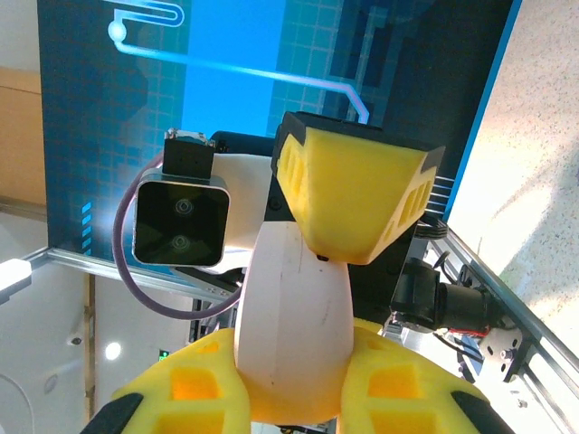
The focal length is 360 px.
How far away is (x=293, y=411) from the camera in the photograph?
7.1cm

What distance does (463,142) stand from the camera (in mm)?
727

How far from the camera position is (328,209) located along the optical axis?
0.087 metres

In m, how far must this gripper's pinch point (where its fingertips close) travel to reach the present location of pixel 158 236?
0.095

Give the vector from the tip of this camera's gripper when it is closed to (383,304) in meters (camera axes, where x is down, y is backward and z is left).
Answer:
(0.006, -0.079, -0.043)

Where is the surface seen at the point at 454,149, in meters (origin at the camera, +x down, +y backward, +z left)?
(-0.148, -0.733, -0.340)

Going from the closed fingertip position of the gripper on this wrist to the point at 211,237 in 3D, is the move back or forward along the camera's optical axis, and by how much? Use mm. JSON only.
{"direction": "forward", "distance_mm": 73}

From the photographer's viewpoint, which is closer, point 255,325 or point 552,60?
point 255,325

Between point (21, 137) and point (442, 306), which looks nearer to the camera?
point (442, 306)

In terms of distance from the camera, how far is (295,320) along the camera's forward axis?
76mm

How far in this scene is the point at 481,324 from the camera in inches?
17.83

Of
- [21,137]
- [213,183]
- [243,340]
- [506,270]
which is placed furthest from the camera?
[21,137]

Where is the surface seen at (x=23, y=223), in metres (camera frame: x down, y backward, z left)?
(0.019, -2.187, 1.665)

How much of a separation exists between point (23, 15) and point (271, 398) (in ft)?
7.337

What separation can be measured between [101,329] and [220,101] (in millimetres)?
3355

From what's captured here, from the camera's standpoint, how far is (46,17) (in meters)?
0.742

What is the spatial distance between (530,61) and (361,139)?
0.587 m

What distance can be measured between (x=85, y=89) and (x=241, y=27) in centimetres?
37.7

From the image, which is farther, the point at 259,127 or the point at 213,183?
the point at 259,127

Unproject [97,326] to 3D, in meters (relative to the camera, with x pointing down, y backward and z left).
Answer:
(1.018, -3.363, 1.853)

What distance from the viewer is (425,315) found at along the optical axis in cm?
44.6

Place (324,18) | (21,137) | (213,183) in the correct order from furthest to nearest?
(21,137) → (324,18) → (213,183)

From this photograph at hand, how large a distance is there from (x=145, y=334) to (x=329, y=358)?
3.733 meters

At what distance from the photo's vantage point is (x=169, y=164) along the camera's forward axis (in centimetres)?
16.3

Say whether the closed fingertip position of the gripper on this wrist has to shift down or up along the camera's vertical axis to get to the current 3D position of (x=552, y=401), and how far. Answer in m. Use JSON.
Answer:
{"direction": "down", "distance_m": 0.139}

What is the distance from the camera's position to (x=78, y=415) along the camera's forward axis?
3.308 m

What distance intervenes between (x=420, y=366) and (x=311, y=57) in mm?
738
